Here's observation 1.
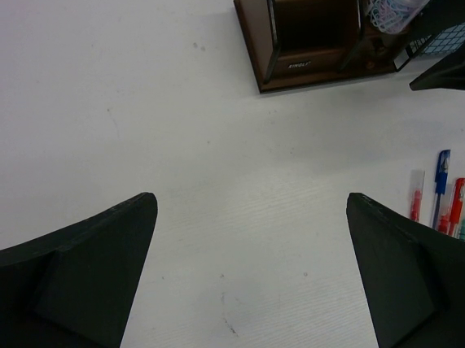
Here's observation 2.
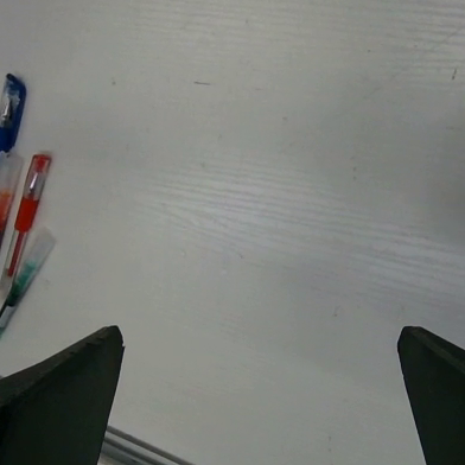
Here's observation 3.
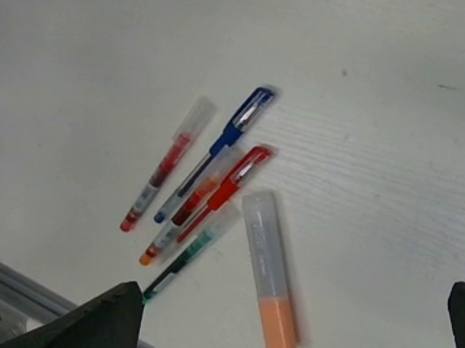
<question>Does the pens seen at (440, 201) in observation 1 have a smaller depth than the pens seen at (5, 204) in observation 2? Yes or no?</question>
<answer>No.</answer>
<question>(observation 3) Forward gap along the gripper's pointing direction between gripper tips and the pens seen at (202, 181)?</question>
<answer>19.1 centimeters.</answer>
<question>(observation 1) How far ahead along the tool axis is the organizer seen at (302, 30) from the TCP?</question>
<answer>28.7 centimeters.</answer>
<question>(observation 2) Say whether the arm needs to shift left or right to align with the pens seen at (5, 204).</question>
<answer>Left.</answer>
